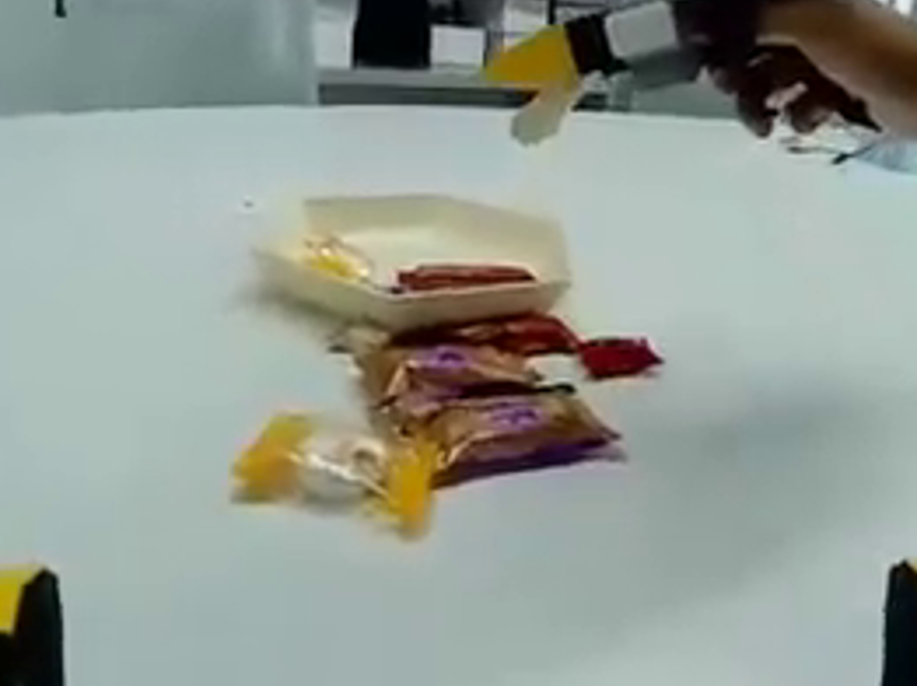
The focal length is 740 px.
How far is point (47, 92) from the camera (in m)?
2.340
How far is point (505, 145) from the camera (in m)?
1.021
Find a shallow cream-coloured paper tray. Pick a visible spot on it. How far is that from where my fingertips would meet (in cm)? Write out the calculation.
Where the fingertips would meet: pixel (450, 534), depth ≈ 12.4 cm
Shallow cream-coloured paper tray: pixel (400, 232), depth ≈ 56.5 cm
Forward = object depth − fingertip depth = 56.5 − 12.4 = 44.1 cm
Right of the fingertips ≈ -4.7 cm
Down from the fingertips ≈ -6.4 cm
Straight-line distance = √(forward² + right² + down²) = √(44.1² + (-4.7)² + (-6.4)²) = 44.8 cm
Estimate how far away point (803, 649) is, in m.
0.203
